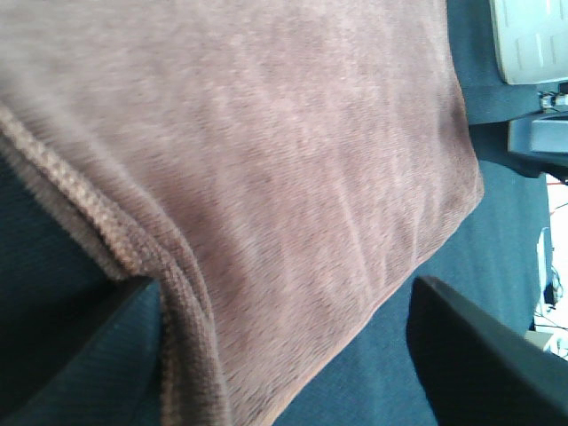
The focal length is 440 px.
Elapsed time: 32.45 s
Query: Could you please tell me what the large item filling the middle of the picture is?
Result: It appears to be a brownish-pink cloth, such as a towel.
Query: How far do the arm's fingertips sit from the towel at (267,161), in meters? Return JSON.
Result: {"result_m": 0.055}
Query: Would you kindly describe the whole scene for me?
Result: A brownish-pink cloth lies on a dark surface, with a raised fold running along its left side. Two dark, blurry gripper fingers reach in from the bottom edge. A white object and some dark and reddish items are partly visible at the upper right.
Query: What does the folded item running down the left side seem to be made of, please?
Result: It seems to be made of a soft, fuzzy fabric.
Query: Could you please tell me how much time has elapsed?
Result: The elapsed time is 32.45 seconds.
